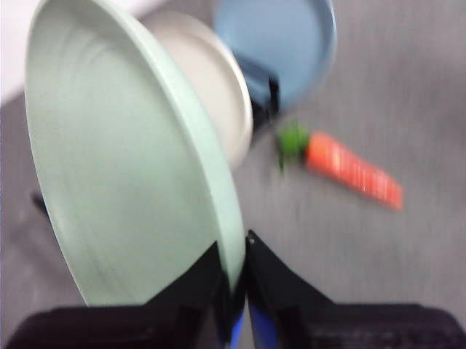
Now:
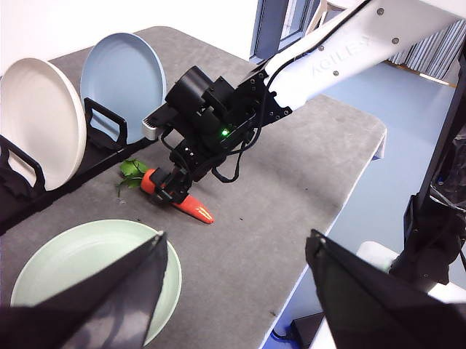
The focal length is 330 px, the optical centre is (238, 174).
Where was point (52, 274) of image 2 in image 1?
hidden
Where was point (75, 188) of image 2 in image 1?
hidden
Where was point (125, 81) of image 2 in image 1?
[269, 19]
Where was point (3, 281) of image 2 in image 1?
hidden
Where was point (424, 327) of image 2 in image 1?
on the gripper
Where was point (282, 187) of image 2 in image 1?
out of view
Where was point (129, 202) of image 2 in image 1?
[291, 183]
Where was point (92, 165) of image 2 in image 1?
hidden
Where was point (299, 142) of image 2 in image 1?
out of view
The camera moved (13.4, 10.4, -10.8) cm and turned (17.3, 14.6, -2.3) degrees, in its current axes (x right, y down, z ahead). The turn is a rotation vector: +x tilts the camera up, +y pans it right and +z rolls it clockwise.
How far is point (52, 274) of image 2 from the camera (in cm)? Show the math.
Match in image 1: hidden, so can't triangulate
Estimated depth ≈ 43.6 cm
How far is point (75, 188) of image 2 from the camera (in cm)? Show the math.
Match in image 1: hidden, so can't triangulate
Estimated depth ≈ 54.8 cm
